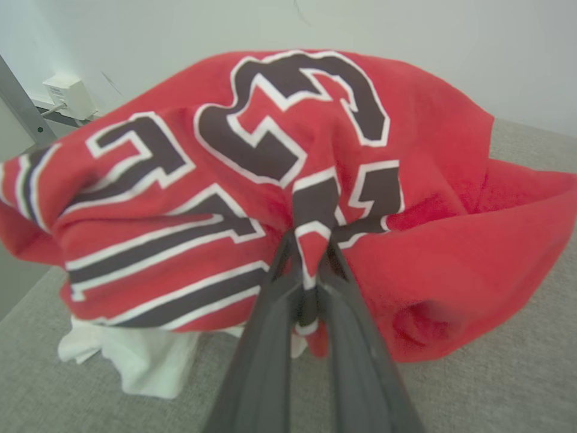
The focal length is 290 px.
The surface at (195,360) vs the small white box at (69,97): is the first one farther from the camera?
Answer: No
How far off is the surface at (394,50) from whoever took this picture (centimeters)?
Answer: Maybe 40.2 cm.
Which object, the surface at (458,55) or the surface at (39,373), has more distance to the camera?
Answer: The surface at (458,55) is further away.
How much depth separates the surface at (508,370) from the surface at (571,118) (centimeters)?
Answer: Depth difference is 25.5 cm.
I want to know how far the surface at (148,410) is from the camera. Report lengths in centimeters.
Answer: 11.2 cm.
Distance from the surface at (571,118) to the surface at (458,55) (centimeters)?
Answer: About 17.6 cm, straight-line.
